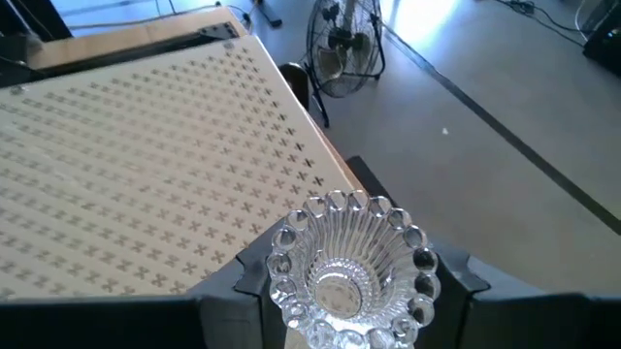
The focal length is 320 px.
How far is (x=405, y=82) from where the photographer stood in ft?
6.145

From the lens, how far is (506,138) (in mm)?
1621

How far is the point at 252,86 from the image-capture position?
25.7 centimetres

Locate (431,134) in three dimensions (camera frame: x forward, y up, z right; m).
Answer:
(1.626, 0.217, 0.587)

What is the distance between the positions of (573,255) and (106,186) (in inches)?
62.32

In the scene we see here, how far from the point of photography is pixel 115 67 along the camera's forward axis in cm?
27.1

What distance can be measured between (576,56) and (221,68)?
265.9cm

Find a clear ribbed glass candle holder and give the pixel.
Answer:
(350, 269)

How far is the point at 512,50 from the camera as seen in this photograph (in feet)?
6.853

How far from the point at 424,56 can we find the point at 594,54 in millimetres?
1146

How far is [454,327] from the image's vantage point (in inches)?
2.51

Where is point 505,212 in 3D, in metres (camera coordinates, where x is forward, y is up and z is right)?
(1.353, -0.158, 0.809)

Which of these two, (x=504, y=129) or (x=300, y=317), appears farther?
(x=504, y=129)

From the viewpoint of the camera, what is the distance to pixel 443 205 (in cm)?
137.0

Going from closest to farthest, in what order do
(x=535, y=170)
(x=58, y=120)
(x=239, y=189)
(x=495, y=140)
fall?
(x=239, y=189), (x=58, y=120), (x=535, y=170), (x=495, y=140)

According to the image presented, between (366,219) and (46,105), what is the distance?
0.285 metres

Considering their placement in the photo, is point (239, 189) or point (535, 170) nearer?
point (239, 189)

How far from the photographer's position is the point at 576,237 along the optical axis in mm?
1288
